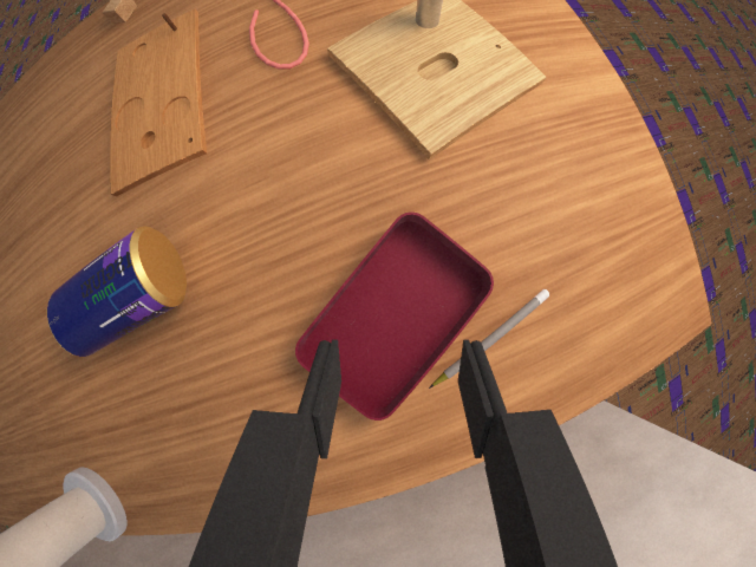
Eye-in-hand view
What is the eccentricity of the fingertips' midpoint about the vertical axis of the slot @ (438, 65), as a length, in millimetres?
215 millimeters

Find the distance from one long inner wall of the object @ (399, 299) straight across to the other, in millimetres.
78 millimeters

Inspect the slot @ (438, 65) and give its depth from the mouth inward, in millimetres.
10 millimeters

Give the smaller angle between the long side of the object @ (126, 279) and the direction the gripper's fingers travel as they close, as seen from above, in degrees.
24 degrees

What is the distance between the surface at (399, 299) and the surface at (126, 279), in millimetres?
194 millimeters

